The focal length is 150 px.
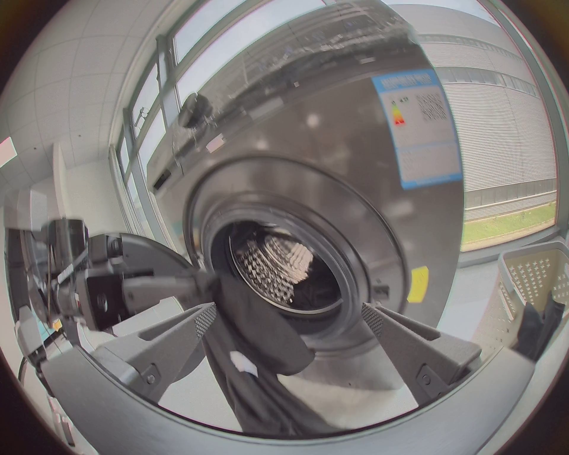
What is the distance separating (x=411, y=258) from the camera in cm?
14.1

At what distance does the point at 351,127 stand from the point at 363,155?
0.028 metres

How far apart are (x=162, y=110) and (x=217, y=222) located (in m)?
1.543

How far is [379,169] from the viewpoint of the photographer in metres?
0.127

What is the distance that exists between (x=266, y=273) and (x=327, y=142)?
1.459 ft

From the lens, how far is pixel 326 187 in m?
0.159

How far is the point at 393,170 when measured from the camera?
0.396ft

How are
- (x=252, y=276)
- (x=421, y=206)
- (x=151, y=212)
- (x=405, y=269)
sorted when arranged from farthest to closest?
(x=151, y=212) → (x=252, y=276) → (x=405, y=269) → (x=421, y=206)

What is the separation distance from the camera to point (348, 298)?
203 millimetres

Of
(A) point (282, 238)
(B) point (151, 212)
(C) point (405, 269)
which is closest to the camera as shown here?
(C) point (405, 269)

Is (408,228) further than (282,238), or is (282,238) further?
(282,238)

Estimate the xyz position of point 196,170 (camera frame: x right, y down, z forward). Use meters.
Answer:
(-0.148, -0.095, 0.228)

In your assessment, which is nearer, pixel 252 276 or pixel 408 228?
pixel 408 228

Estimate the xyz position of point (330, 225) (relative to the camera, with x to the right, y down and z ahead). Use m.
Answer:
(0.054, -0.001, 0.179)

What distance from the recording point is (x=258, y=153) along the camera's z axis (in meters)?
0.174

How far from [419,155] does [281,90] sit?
150 millimetres

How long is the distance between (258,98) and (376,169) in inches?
5.80

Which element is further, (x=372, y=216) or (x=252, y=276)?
(x=252, y=276)

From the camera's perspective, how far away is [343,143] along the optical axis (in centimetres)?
13.2

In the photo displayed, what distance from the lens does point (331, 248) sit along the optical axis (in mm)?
186

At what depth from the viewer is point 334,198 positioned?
0.160 metres

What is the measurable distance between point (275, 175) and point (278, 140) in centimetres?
4.2

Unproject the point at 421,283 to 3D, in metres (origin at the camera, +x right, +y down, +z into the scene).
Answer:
(0.166, 0.068, 0.142)
